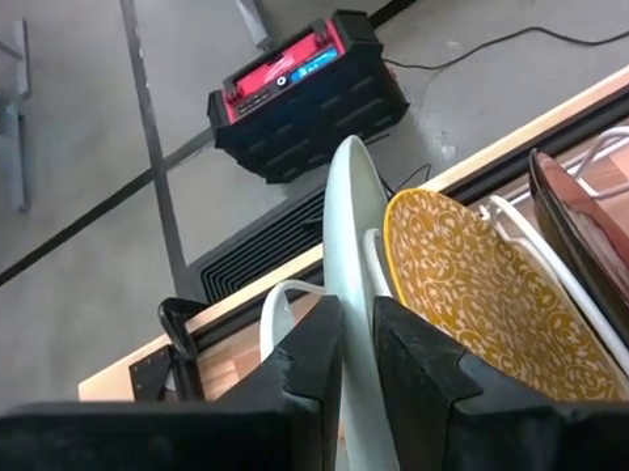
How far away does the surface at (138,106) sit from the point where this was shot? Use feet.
about 7 ft
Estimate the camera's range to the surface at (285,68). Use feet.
about 4 ft
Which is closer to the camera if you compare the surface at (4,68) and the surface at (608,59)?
the surface at (608,59)
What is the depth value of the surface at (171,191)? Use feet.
about 6 ft
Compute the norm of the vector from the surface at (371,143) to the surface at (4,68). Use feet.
about 9 ft
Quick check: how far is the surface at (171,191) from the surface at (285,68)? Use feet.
about 3 ft
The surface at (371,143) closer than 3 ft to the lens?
no
